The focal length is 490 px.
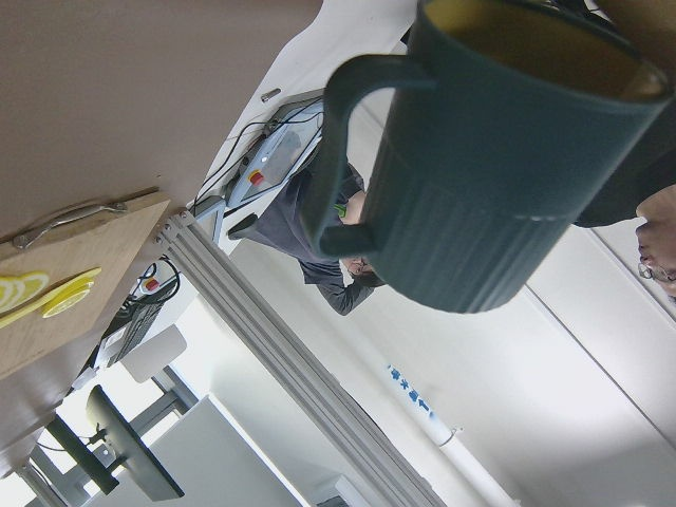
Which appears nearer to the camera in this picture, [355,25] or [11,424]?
[355,25]

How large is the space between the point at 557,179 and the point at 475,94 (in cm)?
3.7

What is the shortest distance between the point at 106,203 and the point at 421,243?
428mm

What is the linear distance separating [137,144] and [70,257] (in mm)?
146

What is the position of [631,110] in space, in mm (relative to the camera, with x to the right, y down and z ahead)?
(80, -40, 135)

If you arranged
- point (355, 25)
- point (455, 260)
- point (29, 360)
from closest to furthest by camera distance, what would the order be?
point (455, 260) → point (29, 360) → point (355, 25)

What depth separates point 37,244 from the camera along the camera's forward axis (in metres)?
0.442

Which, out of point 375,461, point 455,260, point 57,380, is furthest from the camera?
point 57,380

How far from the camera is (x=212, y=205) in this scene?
1.041 m

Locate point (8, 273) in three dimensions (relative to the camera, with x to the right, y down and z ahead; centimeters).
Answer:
(-29.4, 1.5, 43.7)

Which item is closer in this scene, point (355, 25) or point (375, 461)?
point (375, 461)

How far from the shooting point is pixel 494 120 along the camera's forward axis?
0.140 m

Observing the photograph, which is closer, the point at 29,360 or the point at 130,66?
the point at 130,66

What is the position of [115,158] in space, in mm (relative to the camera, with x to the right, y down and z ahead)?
(-203, -89, 448)

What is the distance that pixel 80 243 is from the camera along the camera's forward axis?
496 millimetres

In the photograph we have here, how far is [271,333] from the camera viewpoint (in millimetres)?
635

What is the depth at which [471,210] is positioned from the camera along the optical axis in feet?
0.526

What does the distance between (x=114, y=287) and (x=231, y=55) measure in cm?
39.3

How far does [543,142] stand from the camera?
0.140 meters

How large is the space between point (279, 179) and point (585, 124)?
1.114 m

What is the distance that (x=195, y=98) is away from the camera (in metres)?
0.464

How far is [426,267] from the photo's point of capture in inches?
7.19
